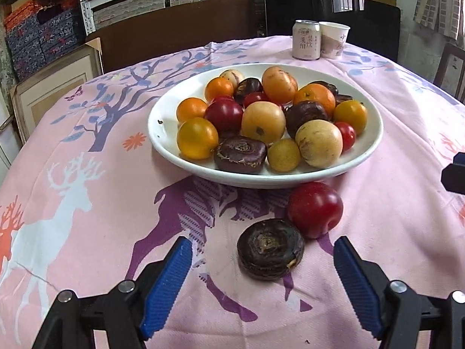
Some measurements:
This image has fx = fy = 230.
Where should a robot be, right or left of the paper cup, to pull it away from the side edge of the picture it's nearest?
left
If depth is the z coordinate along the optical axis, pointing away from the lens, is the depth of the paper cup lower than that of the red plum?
no
